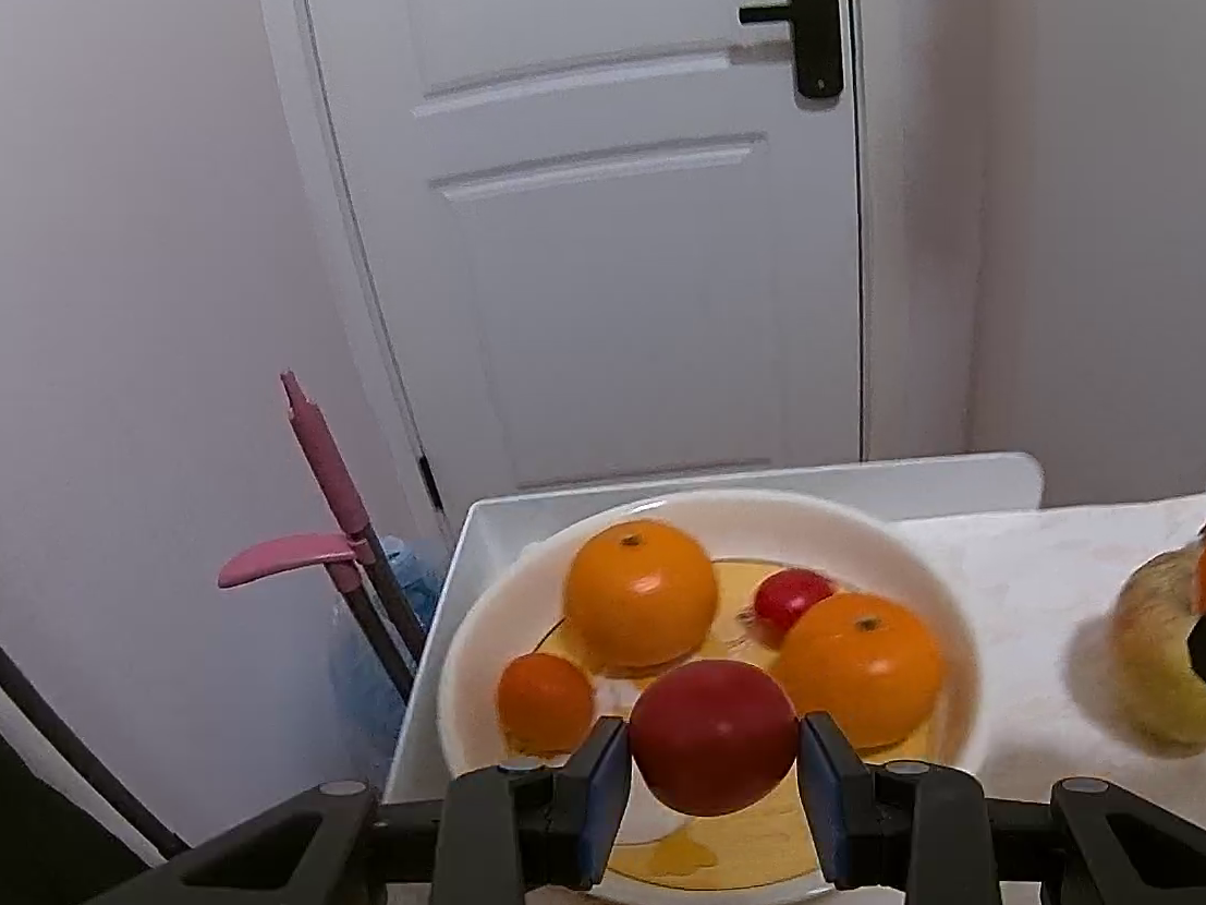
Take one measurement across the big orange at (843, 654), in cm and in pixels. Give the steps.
Real span ≈ 5.5 cm
Edge pixels: (794, 625), (932, 708)
Span in pixels = √((932 - 794)² + (708 - 625)²) = 161 px
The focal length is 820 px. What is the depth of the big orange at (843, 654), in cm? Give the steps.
Distance = focal length · real span / span in pixels = 820 · 5.5 / 161 = 28.0 cm
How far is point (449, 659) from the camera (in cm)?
29.1
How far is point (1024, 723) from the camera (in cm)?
29.3
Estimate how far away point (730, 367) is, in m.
1.271
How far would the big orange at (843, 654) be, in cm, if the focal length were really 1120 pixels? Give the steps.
Distance = focal length · real span / span in pixels = 1120 · 5.5 / 161 = 38.3 cm
